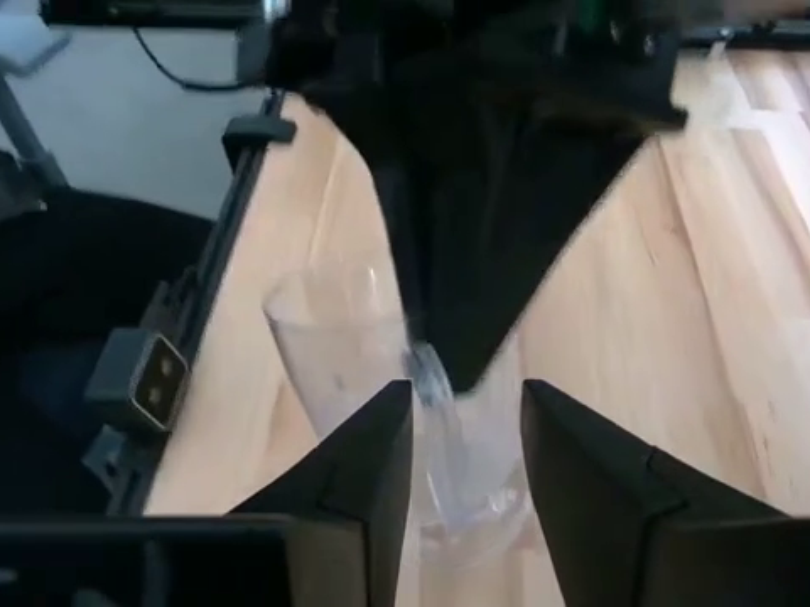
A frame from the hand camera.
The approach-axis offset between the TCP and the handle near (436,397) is 1.6 cm.
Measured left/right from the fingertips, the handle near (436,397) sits 0.8 cm left.
